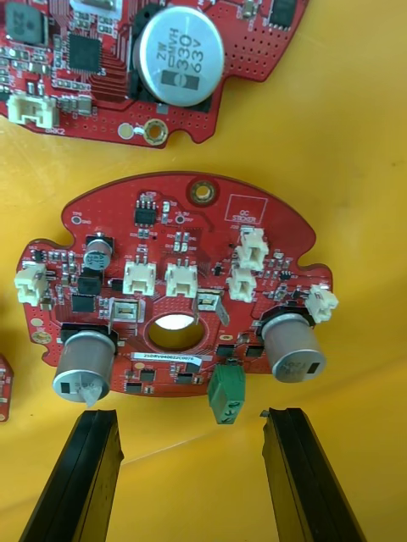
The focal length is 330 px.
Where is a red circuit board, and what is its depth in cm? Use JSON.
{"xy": [214, 234], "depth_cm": 8.6}
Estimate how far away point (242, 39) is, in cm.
7.5
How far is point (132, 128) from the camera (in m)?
0.078
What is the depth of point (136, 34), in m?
0.066
